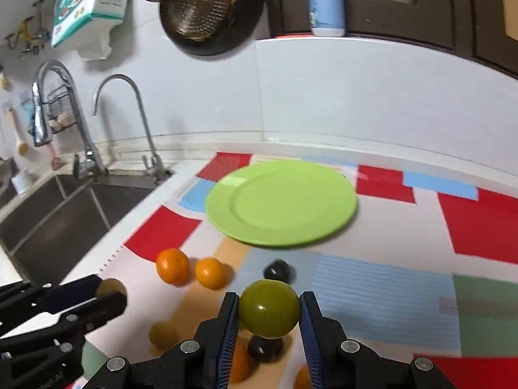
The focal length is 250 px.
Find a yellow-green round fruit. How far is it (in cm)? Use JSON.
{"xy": [268, 305], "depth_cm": 10.5}
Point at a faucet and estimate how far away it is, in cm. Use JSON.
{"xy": [92, 165], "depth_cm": 55.0}
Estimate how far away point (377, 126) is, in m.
0.380
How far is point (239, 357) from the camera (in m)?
0.172
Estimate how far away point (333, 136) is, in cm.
42.4
